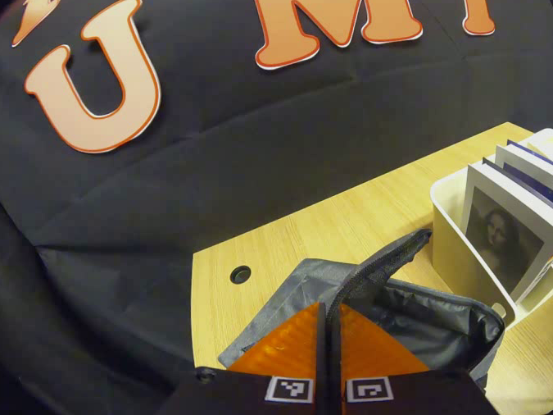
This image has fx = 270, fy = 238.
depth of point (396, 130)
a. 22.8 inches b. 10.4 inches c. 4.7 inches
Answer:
a. 22.8 inches
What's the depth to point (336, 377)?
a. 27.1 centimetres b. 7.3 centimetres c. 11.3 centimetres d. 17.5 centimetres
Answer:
b. 7.3 centimetres
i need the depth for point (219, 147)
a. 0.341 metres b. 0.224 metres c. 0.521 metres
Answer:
c. 0.521 metres
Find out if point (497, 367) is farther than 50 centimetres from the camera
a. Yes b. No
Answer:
b. No
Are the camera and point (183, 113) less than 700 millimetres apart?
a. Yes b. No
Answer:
a. Yes
